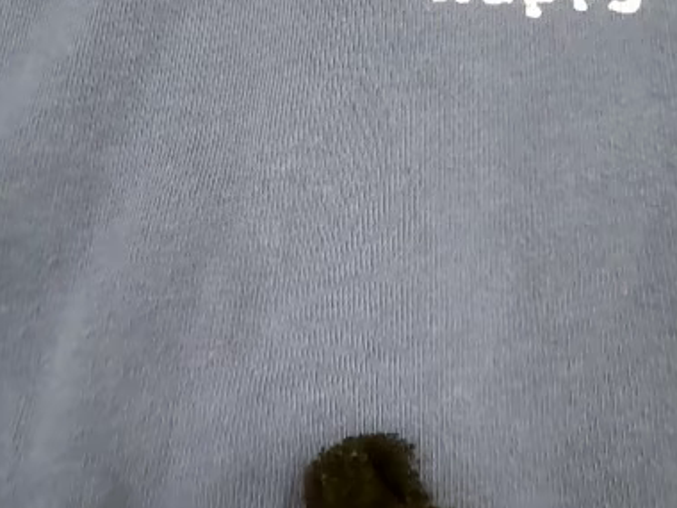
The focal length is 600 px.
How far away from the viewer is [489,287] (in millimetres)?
96

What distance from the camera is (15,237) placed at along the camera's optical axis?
93 mm

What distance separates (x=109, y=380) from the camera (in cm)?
8.7

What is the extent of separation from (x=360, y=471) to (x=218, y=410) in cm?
2.2

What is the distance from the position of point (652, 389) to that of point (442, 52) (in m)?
0.063

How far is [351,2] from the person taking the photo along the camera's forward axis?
11.2 cm

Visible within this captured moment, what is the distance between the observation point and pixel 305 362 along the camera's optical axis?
3.55 inches

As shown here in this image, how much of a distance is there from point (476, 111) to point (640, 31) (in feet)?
0.111

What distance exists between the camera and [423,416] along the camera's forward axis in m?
0.089

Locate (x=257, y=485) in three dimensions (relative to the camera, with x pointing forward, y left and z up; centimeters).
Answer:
(8.5, 1.2, -3.3)

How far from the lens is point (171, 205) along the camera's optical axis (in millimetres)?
96

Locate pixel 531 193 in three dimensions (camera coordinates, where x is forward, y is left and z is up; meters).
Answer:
(0.102, -0.031, 0.010)

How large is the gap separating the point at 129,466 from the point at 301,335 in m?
0.031

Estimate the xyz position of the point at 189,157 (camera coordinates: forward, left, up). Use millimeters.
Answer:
(99, 25, 16)

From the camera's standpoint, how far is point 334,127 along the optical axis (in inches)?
4.06

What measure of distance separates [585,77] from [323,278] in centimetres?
5.8

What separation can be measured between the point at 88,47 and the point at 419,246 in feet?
0.225

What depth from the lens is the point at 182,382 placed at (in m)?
0.088
